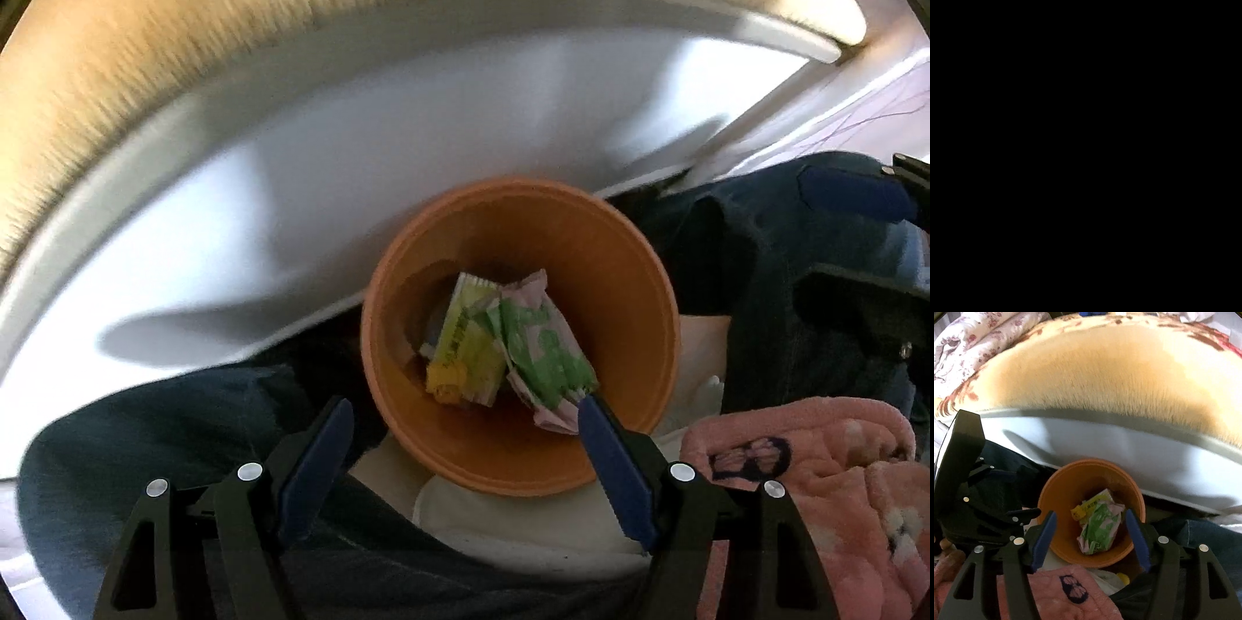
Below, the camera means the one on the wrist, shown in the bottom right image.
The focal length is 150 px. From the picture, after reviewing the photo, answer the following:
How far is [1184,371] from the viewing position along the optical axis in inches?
2.96

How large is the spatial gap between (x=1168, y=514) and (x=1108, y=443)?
38.5 cm

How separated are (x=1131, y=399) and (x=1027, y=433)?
288 millimetres

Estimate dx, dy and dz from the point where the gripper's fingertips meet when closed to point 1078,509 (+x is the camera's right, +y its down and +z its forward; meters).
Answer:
(-0.037, 0.099, 0.341)

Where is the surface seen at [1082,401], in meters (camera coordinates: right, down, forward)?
(-0.005, -0.062, 0.132)

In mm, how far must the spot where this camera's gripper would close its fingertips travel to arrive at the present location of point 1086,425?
132

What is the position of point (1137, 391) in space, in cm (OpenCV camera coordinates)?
(3.9, -6.1, 10.2)

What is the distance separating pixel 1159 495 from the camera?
0.413m

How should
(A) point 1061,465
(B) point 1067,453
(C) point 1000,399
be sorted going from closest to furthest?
(C) point 1000,399 < (B) point 1067,453 < (A) point 1061,465

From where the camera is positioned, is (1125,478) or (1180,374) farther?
(1125,478)

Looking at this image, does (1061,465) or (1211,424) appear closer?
(1211,424)

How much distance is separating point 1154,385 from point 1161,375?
10 millimetres

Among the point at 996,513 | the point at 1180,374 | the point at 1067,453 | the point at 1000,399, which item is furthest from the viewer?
the point at 1067,453

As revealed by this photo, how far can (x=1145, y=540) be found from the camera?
0.239 feet

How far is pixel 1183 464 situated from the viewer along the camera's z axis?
19.4 cm

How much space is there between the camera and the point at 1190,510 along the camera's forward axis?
40.2 cm

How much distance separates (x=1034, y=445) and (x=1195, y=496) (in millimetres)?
469

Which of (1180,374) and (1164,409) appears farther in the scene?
(1164,409)

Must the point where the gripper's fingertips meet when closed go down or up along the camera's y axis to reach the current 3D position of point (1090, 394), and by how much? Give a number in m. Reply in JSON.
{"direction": "up", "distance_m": 0.111}

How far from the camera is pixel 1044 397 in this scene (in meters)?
0.143

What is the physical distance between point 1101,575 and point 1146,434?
314mm

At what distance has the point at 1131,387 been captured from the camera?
0.337 feet

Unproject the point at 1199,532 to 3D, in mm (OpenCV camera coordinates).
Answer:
(206, 119, 187)

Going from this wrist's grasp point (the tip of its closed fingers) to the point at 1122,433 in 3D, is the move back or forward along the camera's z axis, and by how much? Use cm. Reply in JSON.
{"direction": "forward", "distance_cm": 6.6}

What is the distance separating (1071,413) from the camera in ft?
0.533

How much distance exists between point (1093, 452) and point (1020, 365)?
0.220 meters

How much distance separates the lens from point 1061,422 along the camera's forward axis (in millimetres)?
218
